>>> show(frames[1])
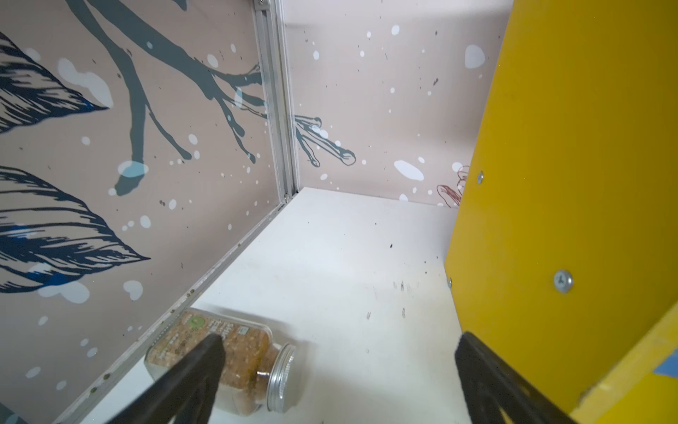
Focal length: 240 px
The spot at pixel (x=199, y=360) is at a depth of 8 centimetres.
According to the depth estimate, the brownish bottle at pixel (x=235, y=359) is 18 centimetres from the camera.
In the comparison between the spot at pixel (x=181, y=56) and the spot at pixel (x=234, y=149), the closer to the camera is the spot at pixel (x=181, y=56).
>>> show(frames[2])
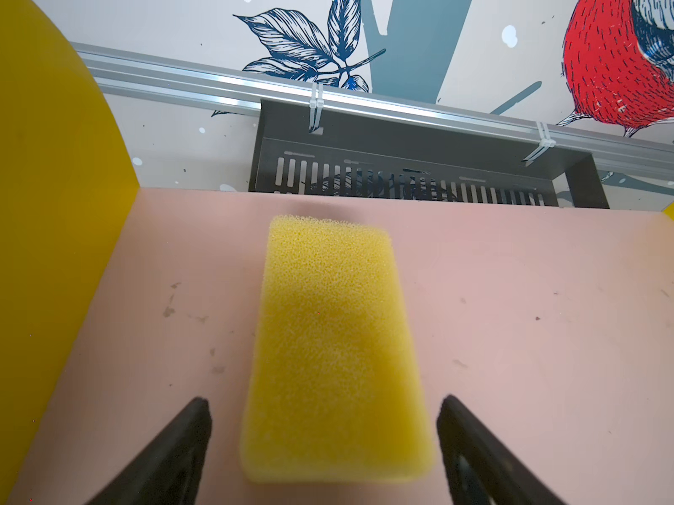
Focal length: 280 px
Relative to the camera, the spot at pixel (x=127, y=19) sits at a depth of 29 centimetres.
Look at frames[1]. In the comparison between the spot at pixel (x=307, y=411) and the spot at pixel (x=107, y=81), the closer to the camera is the spot at pixel (x=307, y=411).
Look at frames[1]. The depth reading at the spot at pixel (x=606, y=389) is 10 centimetres.
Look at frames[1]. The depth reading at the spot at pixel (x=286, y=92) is 49 centimetres.
